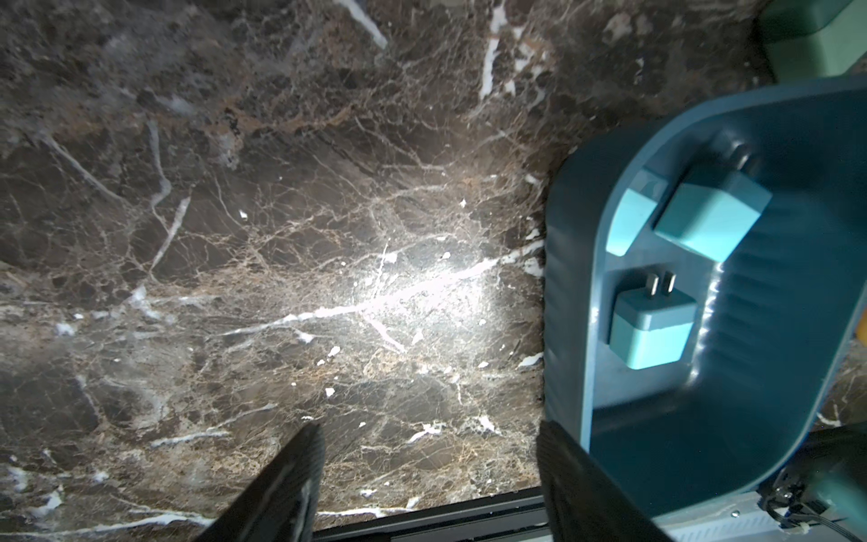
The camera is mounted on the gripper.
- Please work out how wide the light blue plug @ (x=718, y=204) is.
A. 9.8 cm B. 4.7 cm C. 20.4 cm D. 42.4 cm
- B
